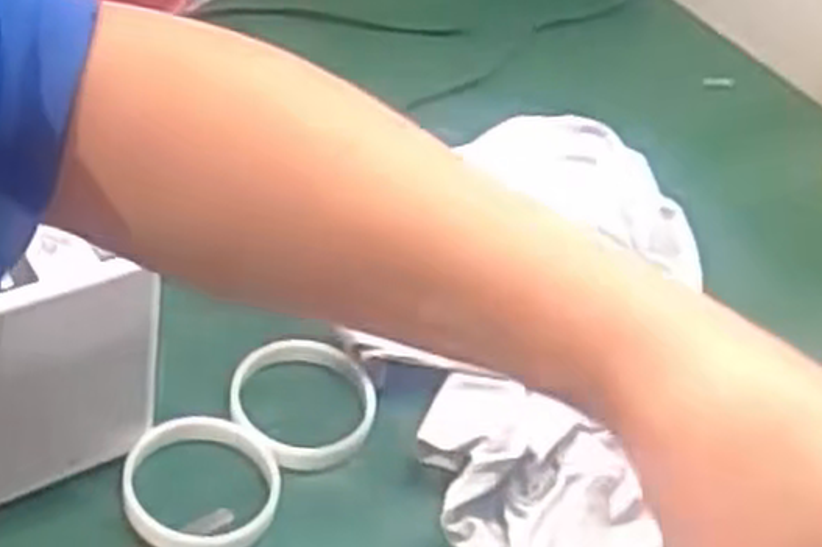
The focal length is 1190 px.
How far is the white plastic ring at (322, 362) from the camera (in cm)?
70.0
